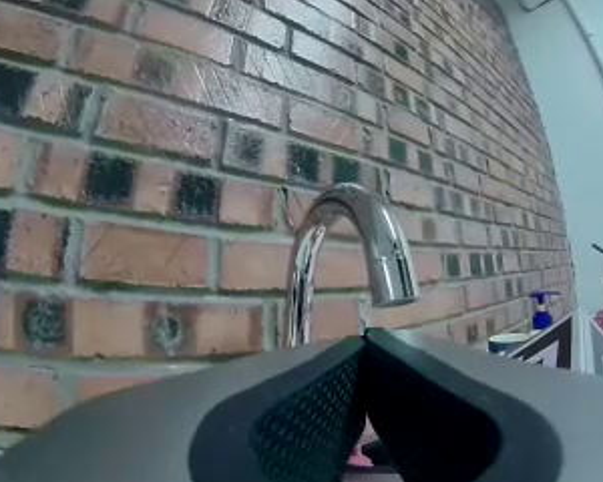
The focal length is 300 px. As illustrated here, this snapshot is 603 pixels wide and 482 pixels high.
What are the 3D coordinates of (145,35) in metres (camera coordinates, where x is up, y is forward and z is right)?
(0.206, 0.265, -0.174)

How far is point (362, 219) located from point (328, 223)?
6.6 centimetres

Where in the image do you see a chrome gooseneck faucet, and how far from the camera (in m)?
[304, 268], 0.243 m

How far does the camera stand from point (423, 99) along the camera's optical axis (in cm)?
52.1

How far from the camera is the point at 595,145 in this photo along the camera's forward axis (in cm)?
90.8

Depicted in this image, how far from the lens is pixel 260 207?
32.3cm

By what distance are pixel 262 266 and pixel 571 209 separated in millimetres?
1430

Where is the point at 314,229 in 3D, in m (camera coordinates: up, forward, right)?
(0.008, 0.228, 0.010)

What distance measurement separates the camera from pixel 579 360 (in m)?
0.087

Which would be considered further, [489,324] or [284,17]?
[489,324]

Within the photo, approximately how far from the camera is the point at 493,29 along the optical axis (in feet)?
3.159

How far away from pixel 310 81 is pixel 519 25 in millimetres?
1735

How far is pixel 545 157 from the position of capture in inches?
40.00

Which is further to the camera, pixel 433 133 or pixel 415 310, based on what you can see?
pixel 433 133

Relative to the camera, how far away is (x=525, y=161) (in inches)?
32.63

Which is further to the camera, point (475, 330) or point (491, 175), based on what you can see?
point (491, 175)

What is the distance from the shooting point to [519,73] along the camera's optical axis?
3.463 ft

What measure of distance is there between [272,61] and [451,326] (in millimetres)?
495
